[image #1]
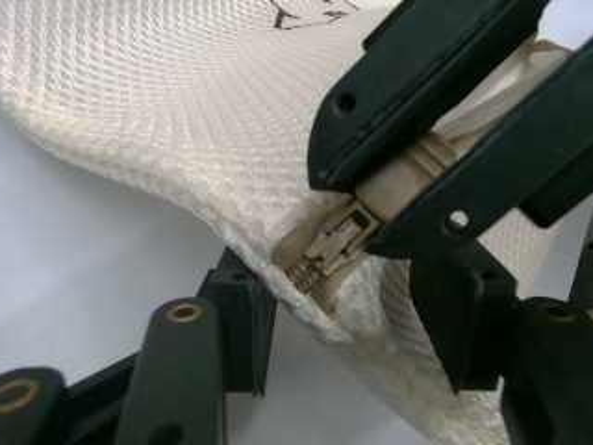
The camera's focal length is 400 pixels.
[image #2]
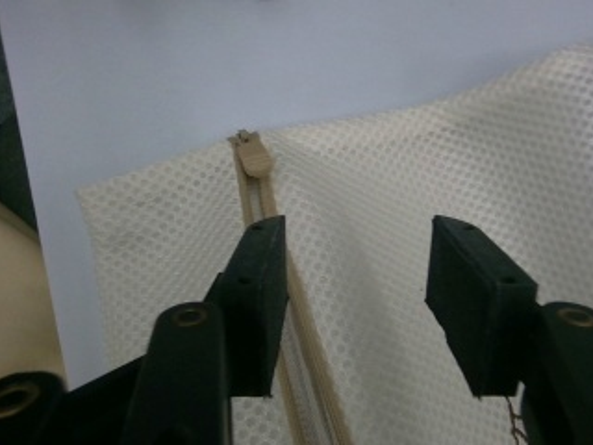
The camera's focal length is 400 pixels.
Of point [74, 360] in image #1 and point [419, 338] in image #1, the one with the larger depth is point [74, 360] in image #1.
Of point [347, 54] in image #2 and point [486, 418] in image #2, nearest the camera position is point [486, 418] in image #2.
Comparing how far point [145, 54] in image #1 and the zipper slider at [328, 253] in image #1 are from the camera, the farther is point [145, 54] in image #1.
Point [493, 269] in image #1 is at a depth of 61 millimeters.
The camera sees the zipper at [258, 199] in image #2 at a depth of 164 millimeters.
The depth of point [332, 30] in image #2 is 190 millimeters.
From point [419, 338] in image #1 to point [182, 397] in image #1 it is 51 millimeters.
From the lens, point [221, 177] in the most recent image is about 169 millimeters away.
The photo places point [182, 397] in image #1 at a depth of 44 millimeters.
